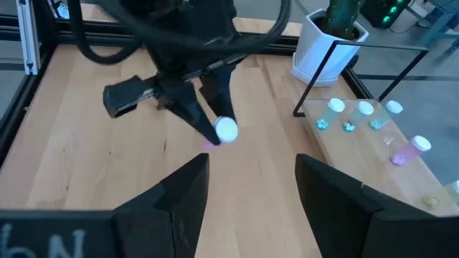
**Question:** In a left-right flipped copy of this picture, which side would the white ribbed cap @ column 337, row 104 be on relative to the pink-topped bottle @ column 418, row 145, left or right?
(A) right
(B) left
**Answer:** (A)

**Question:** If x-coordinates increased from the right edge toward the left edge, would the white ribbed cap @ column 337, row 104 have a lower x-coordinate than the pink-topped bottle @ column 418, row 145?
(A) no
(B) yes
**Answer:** (A)

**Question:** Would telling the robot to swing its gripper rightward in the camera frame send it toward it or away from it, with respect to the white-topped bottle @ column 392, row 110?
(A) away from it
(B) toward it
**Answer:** (B)

